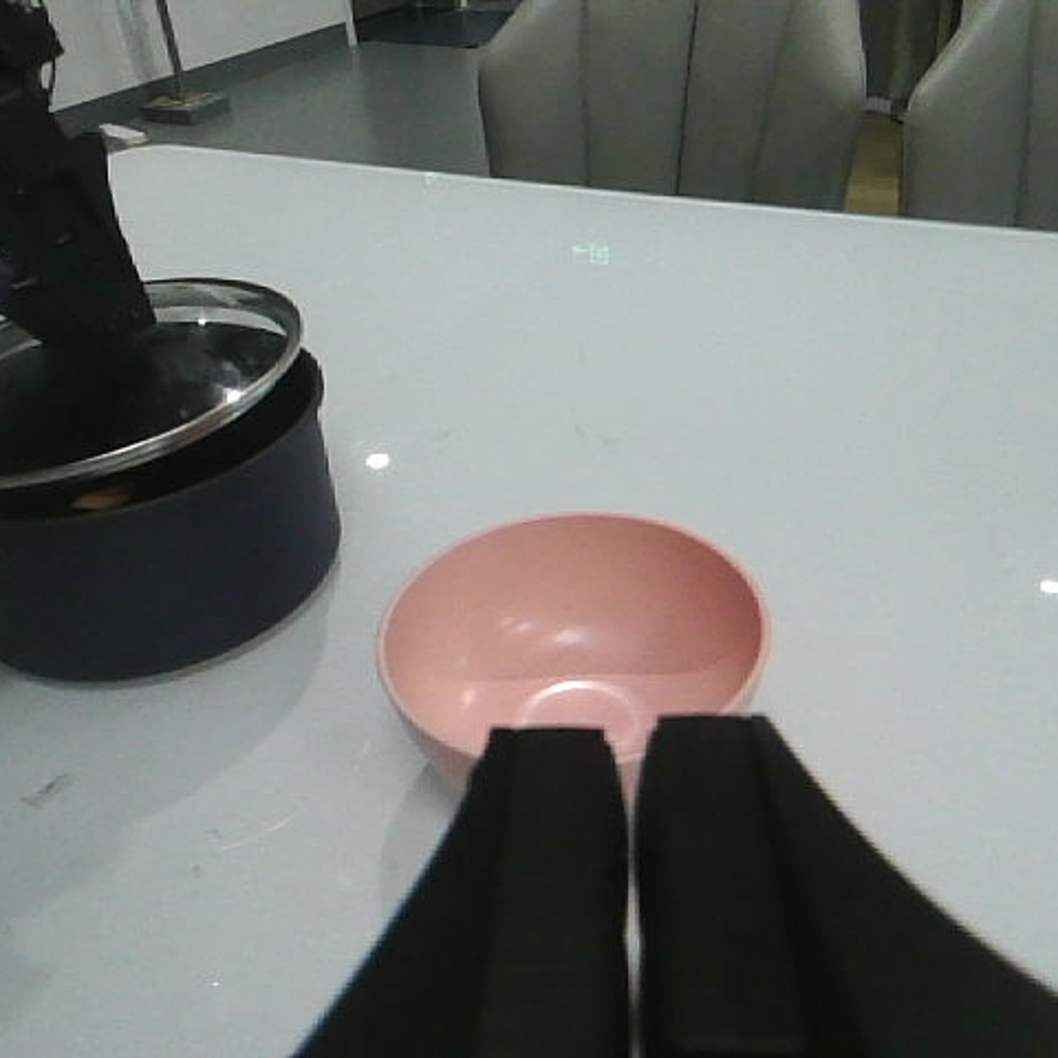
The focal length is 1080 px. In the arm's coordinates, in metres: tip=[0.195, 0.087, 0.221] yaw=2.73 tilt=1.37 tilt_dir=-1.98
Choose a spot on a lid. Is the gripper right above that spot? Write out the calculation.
Lid: at (5, 408)
Going straight down, the gripper lands at: (630, 801)
Error right in the picture ≈ -0.249 m
Error up in the picture ≈ 0.309 m
Picture right, in the arm's axes = (cos(yaw), sin(yaw)) = (cos(2.73), sin(2.73)) = (-0.916, 0.400)
Picture up, in the arm's axes = (-sin(yaw), cos(yaw)) = (-0.400, -0.916)
Move = error right × picture right + error up × picture up = -0.249 × (-0.916, 0.400) + 0.309 × (-0.400, -0.916) = (0.104, -0.383) m
Target = tip + move = (0.195, 0.087) + (0.104, -0.383) = (0.299, -0.296) m
Distance to move = √(0.104² + (-0.383)²) = 0.397 m
Lined up (within 0.02 m)? 0.397 ≥ 0.02, so no
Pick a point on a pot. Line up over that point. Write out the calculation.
Pot: at (137, 556)
Going straight down, the gripper lands at: (630, 801)
Error right in the picture ≈ -0.184 m
Error up in the picture ≈ 0.250 m
Picture right, in the arm's axes = (cos(yaw), sin(yaw)) = (cos(2.73), sin(2.73)) = (-0.916, 0.400)
Picture up, in the arm's axes = (-sin(yaw), cos(yaw)) = (-0.400, -0.916)
Move = error right × picture right + error up × picture up = -0.184 × (-0.916, 0.400) + 0.250 × (-0.400, -0.916) = (0.069, -0.303) m
Target = tip + move = (0.195, 0.087) + (0.069, -0.303) = (0.264, -0.216) m
Distance to move = √(0.069² + (-0.303)²) = 0.311 m
Lined up already (within 0.02 m)? 0.311 ≥ 0.02, so no
